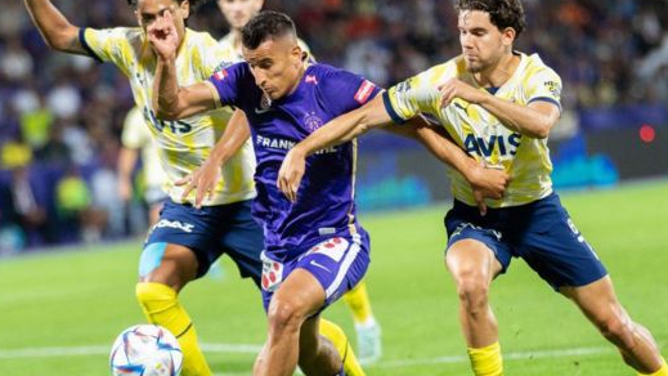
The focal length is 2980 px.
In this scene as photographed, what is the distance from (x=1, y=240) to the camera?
2001 inches

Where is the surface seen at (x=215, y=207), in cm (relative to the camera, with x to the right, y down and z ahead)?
(-73, 12, 1842)

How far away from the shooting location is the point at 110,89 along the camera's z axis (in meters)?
56.0

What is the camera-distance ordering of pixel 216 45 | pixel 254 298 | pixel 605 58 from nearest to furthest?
pixel 216 45, pixel 254 298, pixel 605 58

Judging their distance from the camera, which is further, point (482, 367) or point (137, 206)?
point (137, 206)

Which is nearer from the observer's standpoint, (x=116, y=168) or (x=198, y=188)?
(x=198, y=188)

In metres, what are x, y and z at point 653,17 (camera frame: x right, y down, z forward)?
(7.29, -3.90, 68.11)

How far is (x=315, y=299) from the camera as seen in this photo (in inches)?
581

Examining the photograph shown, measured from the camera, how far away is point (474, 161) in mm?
15726

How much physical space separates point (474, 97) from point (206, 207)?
13.1ft

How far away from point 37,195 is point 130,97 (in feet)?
18.4

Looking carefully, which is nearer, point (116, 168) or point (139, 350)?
point (139, 350)

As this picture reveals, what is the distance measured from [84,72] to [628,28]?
16.0 metres

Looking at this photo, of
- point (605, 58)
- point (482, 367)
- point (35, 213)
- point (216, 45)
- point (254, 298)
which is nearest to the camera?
point (482, 367)

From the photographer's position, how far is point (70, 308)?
33693mm

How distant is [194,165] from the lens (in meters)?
18.5

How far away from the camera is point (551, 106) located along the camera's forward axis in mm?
15303

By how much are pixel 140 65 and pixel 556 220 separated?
345 centimetres

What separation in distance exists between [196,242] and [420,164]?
117 ft

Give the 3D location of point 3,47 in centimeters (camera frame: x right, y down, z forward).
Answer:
(-636, -271, 5733)

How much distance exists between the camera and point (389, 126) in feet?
51.7

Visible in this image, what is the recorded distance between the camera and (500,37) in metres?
15.8

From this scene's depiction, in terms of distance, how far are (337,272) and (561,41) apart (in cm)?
5151
